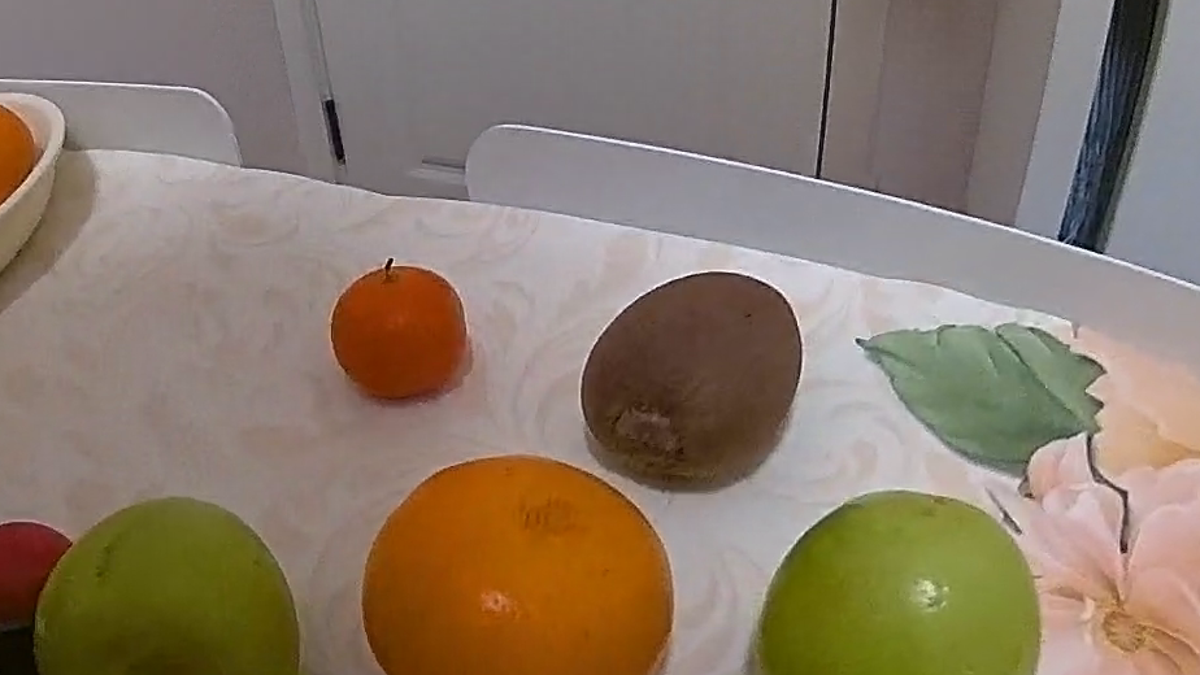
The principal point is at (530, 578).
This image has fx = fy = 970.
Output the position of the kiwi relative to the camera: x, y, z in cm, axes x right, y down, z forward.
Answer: (3.9, -2.5, 21.5)
